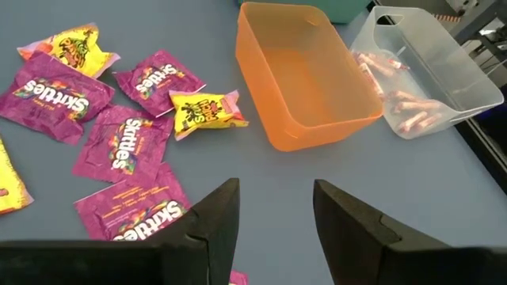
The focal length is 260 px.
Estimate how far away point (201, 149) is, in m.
0.273
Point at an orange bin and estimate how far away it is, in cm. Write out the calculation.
Pixel: (318, 101)
Edge pixels: (248, 89), (347, 49)
Apparent size = sqrt((347 - 248)**2 + (89 - 49)**2) = 107 px
True size ~ 13.4 cm
Distance = focal length * true size / apparent size = 260 * 13.4 / 107 = 32.6 cm
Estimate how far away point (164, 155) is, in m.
0.257
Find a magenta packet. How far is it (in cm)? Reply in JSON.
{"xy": [159, 75], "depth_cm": 29.3}
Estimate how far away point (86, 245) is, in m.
0.035
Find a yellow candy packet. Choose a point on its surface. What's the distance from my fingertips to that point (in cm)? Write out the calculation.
Where the fingertips would meet: pixel (280, 187), depth ~ 10.9 cm
Yellow candy packet: pixel (207, 111), depth ~ 27.1 cm
Ahead = object depth - fingertip depth = 27.1 - 10.9 = 16.2 cm
Right of the fingertips ~ -6.1 cm
Down from the fingertips ~ -5.2 cm
Total distance = sqrt(ahead**2 + right**2 + down**2) = sqrt(16.2**2 + (-6.1)**2 + (-5.2)**2) = 18.1 cm
